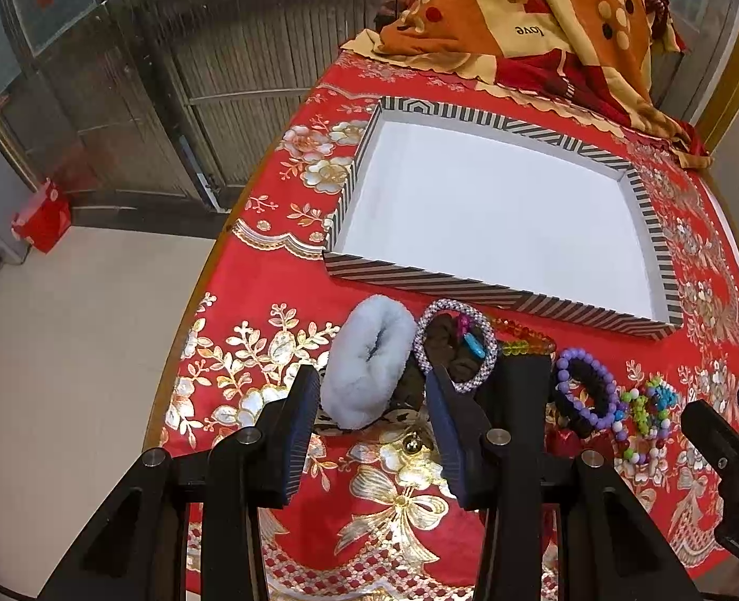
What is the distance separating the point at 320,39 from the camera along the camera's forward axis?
62.8 centimetres

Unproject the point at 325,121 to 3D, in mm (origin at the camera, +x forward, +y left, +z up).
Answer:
(347, 53, 214)

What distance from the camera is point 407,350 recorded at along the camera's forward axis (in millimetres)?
182

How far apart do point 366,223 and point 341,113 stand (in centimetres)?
18.9

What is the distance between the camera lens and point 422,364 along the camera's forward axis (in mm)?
198

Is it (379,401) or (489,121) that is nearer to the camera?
(379,401)

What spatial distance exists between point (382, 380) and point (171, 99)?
3.928ft

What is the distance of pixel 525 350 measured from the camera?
19.9 centimetres

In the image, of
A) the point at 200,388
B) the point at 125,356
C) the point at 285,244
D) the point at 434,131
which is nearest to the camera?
the point at 200,388

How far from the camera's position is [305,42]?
2.093ft

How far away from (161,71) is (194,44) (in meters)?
0.179

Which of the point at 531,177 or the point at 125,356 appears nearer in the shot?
the point at 531,177

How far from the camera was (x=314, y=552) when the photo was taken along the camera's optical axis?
170 mm

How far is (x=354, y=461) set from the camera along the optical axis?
0.199m

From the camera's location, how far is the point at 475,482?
0.217 feet

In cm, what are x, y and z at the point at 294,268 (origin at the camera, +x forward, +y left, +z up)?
(26.2, 6.2, 2.6)

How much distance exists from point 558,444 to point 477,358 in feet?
0.273
